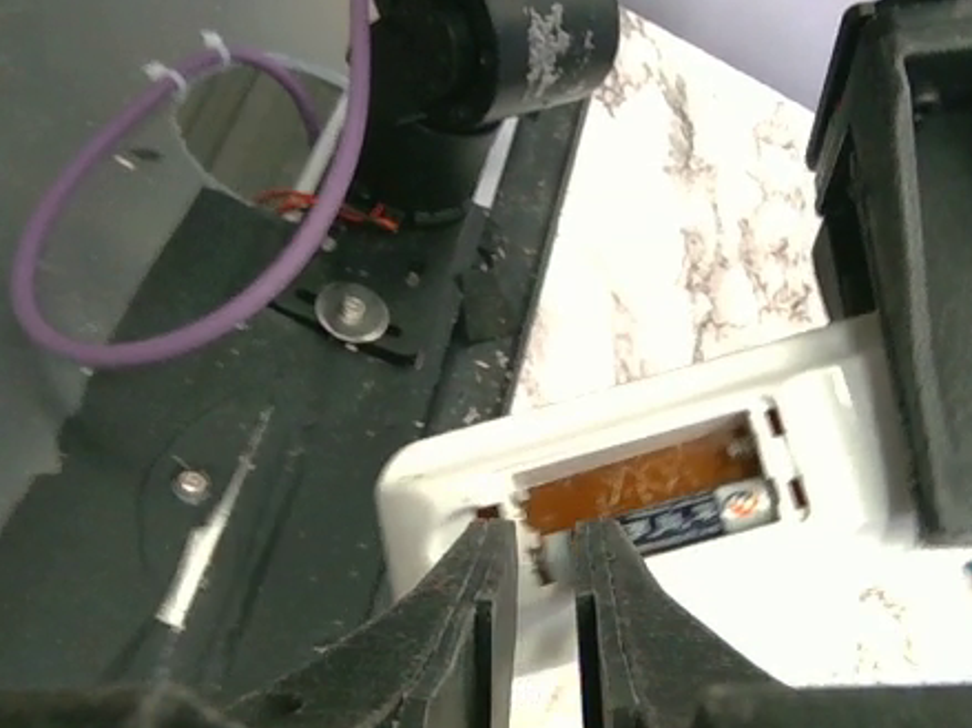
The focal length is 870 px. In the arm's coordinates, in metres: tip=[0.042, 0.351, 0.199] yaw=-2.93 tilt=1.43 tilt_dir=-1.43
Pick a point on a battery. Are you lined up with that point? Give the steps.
Battery: at (736, 507)
Spot straight below the gripper: (524, 559)
Offset right in the image: about 0.031 m
Offset up in the image: about 0.007 m
Image right, in the arm's axes = (cos(yaw), sin(yaw)) = (cos(-2.93), sin(-2.93)) = (-0.978, -0.210)
Image up, in the arm's axes = (-sin(yaw), cos(yaw)) = (0.210, -0.978)
Move = offset right * image right + offset up * image up = 0.031 * (-0.978, -0.210) + 0.007 * (0.210, -0.978) = (-0.029, -0.013) m
Goal = tip + move = (0.042, 0.351) + (-0.029, -0.013) = (0.013, 0.338) m
Length of the move = sqrt((-0.029)^2 + (-0.013)^2) = 0.032 m
Lined up (within 0.02 m)? 0.032 >= 0.02, so no
